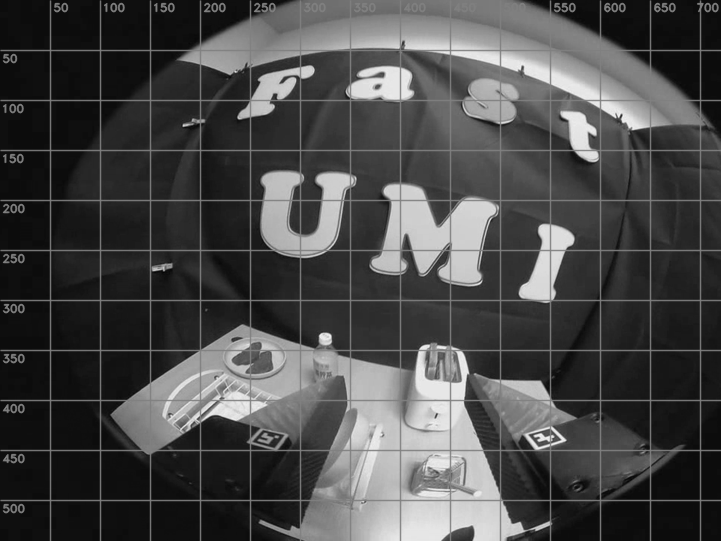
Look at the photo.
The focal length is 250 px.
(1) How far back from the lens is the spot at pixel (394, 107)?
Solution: Around 61.9 cm.
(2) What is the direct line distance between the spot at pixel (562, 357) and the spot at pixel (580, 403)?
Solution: Around 26.5 cm.
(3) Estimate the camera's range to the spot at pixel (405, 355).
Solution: Around 76.7 cm.
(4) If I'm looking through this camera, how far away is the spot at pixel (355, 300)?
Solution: Around 75.1 cm.
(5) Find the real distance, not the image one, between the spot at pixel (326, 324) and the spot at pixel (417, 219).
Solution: Around 47.2 cm.
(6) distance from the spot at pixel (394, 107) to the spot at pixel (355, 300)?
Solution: Around 72.7 cm.
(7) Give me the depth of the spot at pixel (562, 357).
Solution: Around 68.9 cm.
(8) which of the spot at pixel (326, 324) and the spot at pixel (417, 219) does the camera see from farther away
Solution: The spot at pixel (326, 324).
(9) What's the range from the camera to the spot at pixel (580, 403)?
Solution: Around 52.9 cm.
